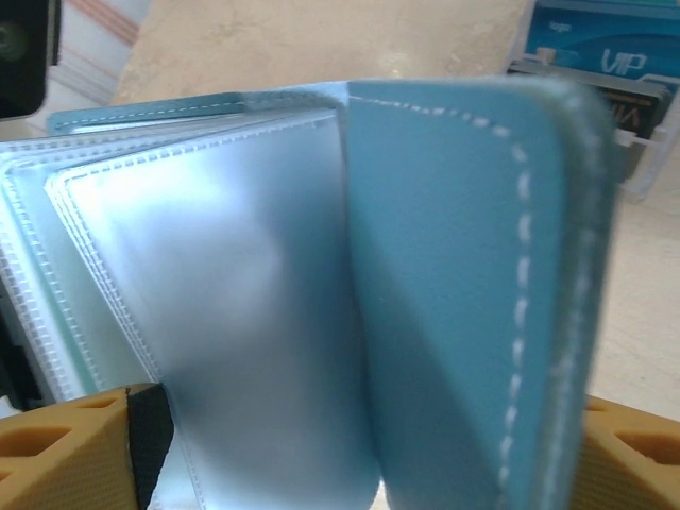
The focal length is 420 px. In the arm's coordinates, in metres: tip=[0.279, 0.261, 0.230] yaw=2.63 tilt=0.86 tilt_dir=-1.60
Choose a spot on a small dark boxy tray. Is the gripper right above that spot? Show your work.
Small dark boxy tray: pixel (643, 117)
Where the gripper would land: (496, 380)
Gap right in the image ≈ 0.098 m
Gap up in the image ≈ 0.142 m
Image right, in the arm's axes = (cos(yaw), sin(yaw)) = (cos(2.63), sin(2.63)) = (-0.872, 0.490)
Image up, in the arm's axes = (-sin(yaw), cos(yaw)) = (-0.490, -0.872)
Move = gap right * image right + gap up * image up = 0.098 * (-0.872, 0.490) + 0.142 * (-0.490, -0.872) = (-0.155, -0.076) m
New position = tip + move = (0.279, 0.261) + (-0.155, -0.076) = (0.124, 0.185) m
Distance to move = sqrt((-0.155)^2 + (-0.076)^2) = 0.173 m
Lined up (within 0.02 m)? 0.173 >= 0.02, so no
